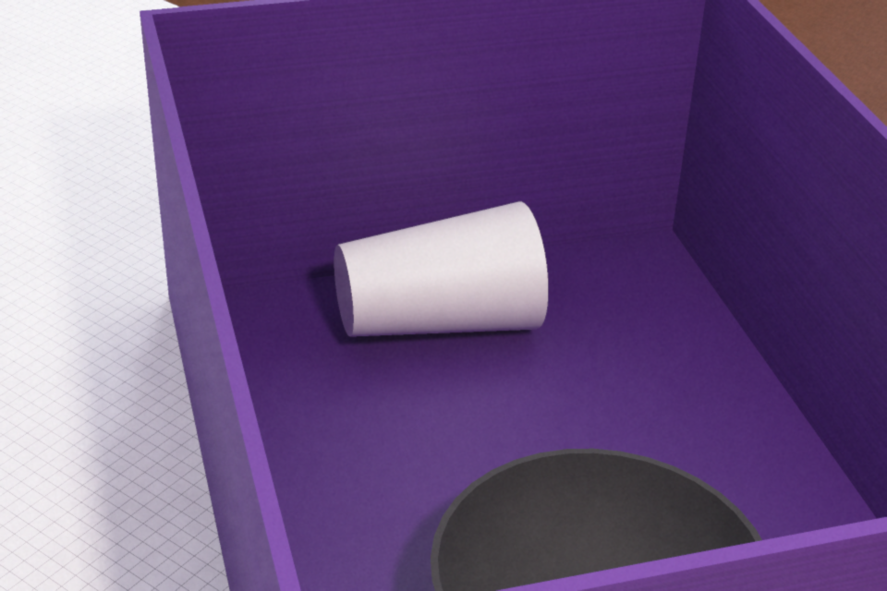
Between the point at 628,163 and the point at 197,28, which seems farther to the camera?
the point at 628,163

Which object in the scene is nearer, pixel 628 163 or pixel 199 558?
pixel 199 558

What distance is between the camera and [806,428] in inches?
28.67

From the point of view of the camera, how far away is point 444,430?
71.9 centimetres

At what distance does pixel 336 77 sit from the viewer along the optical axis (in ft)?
2.458

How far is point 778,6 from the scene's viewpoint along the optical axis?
100.19 inches

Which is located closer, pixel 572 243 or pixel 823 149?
pixel 823 149

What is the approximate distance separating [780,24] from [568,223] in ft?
0.603

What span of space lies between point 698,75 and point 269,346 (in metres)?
0.275

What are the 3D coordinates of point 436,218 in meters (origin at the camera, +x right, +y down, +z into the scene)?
(-0.004, -0.043, 0.818)

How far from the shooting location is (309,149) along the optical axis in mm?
770

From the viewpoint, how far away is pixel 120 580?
2.098ft

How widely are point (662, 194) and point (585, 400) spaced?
16.6 centimetres

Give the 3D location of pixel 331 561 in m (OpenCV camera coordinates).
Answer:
(-0.049, 0.117, 0.647)

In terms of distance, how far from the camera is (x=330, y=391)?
741 mm

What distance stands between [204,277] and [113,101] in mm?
483

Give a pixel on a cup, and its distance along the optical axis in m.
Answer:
(445, 276), 0.736 m

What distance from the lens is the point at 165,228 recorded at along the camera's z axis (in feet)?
2.425
